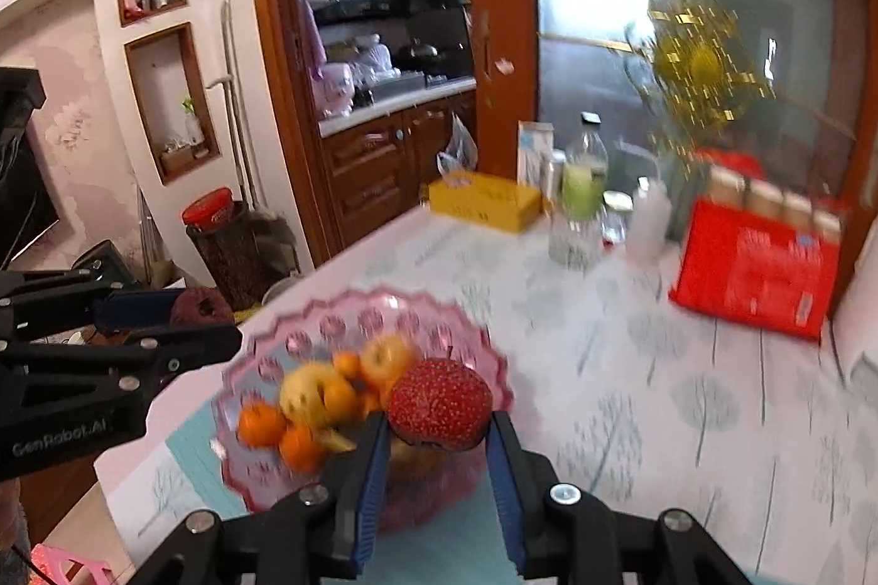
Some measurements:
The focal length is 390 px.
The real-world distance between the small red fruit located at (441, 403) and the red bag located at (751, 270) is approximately 51 cm.
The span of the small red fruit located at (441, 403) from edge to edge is 3 cm.
